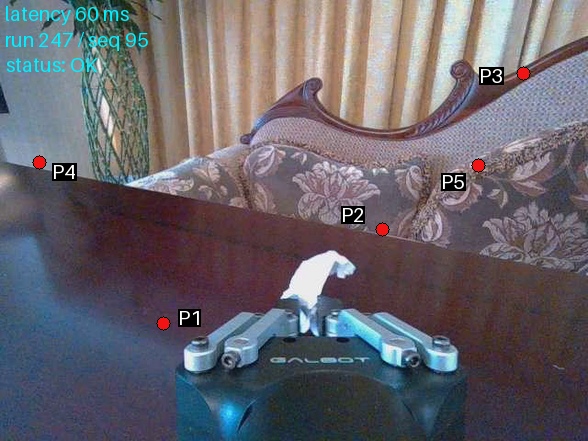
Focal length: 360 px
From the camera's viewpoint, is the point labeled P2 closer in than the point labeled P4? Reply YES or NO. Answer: YES.
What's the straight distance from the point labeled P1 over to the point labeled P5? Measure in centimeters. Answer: ~115 cm.
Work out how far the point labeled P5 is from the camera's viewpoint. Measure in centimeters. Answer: ~113 cm.
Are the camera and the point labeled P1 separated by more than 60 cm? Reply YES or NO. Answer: NO.
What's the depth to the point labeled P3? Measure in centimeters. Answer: ~121 cm.
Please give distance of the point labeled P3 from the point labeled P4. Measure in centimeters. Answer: ~263 cm.
